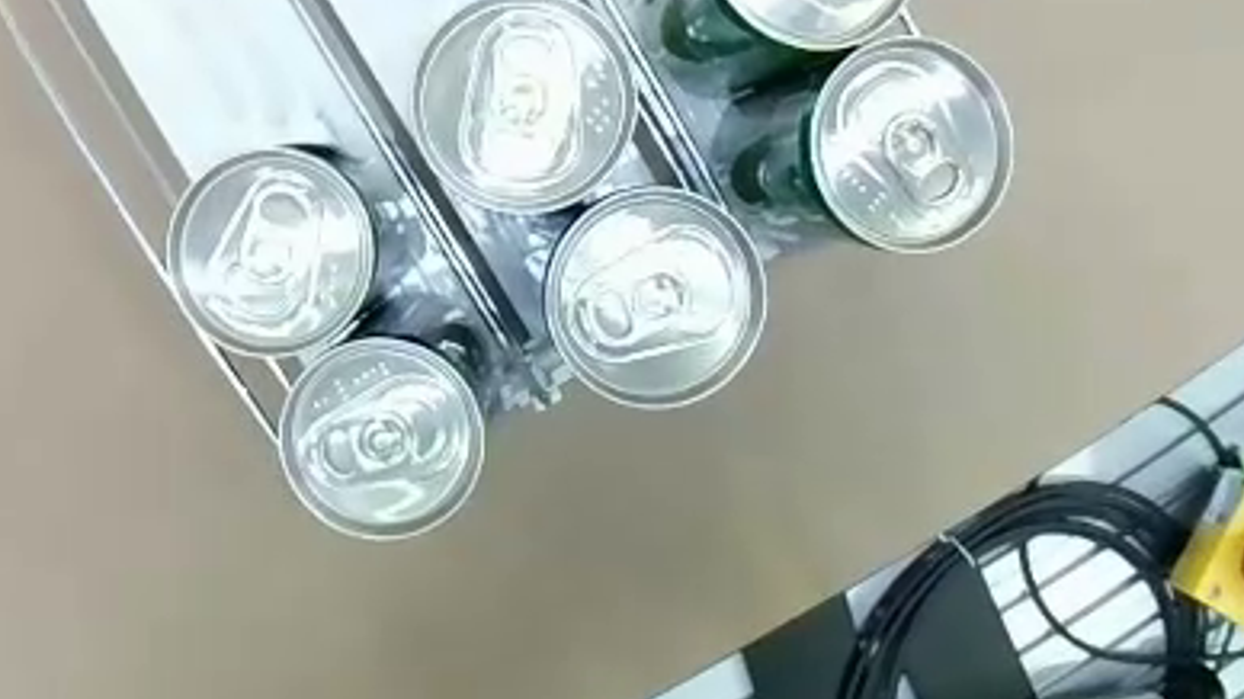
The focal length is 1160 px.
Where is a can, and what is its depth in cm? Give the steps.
Location: (524, 88)
Opposite edges: (415, 102), (636, 102)
Size in the image = 636 - 415 = 221 px
Actual size ≈ 5.0 cm
Distance = focal length · actual size / size in the image = 1160 · 5.0 / 221 = 26.2 cm
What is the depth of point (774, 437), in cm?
42.0
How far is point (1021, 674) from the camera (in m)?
0.588
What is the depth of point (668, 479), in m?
0.422
